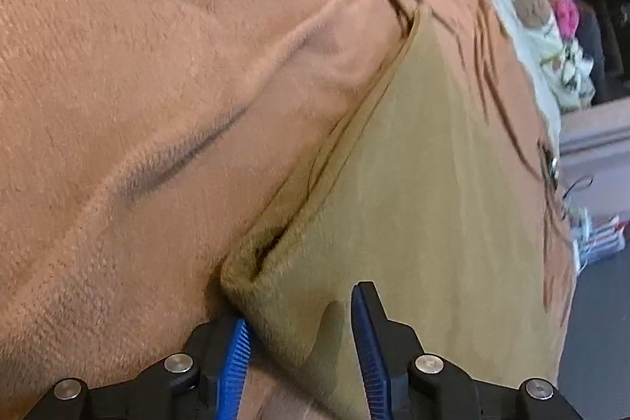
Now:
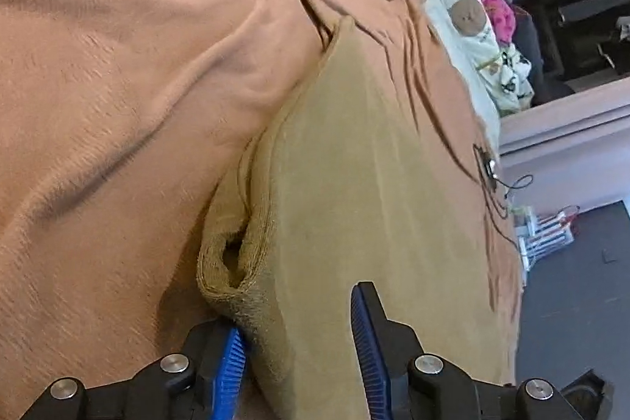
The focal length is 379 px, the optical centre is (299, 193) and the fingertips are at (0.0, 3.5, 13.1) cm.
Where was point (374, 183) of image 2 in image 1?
[452, 175]
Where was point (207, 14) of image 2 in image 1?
out of view
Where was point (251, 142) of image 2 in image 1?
[338, 125]
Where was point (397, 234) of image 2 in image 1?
[471, 229]
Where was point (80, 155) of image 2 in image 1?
[170, 129]
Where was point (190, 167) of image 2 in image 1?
[282, 146]
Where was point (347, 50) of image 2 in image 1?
[426, 38]
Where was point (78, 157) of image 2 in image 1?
[168, 131]
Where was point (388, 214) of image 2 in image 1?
[464, 208]
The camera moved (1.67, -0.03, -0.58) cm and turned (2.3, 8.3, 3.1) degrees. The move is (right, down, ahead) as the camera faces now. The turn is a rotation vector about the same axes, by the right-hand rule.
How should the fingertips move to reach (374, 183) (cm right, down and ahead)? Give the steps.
Match in image 1: (452, 175)
Lens distortion: too large to triangulate
Depth by eye ≈ 26.4 cm
Right of the camera = (x - centre x) × depth / focal length = (374 - 299) × 26.4 / 379 = 5.2 cm
Down from the camera = (y - centre y) × depth / focal length = (183 - 193) × 26.4 / 379 = -0.7 cm
From the fingertips = (right, down, depth) - fingertips = (5.2, -0.7, 26.4) - (0.0, 3.5, 13.1) = (5.2, -4.2, 13.3) cm
Between the fingers? no
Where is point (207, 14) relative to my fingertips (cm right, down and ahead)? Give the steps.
Match in image 1: out of view, so can't triangulate
Depth by eye ≈ 19.3 cm
Right of the camera ≈ -5.2 cm
Down from the camera ≈ -10.1 cm
From the fingertips = (right, down, depth) - fingertips = (-5.2, -10.1, 19.3) - (0.0, 3.5, 13.1) = (-5.2, -13.6, 6.2) cm
Between the fingers? no
